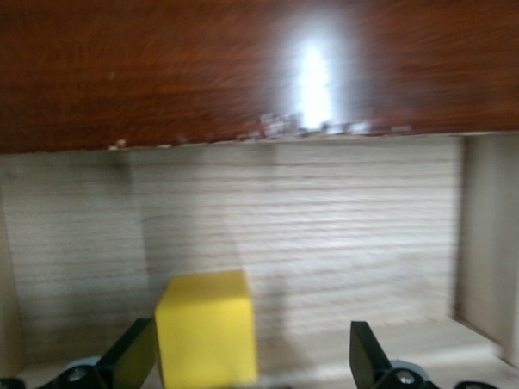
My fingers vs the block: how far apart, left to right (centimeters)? 2.4cm left
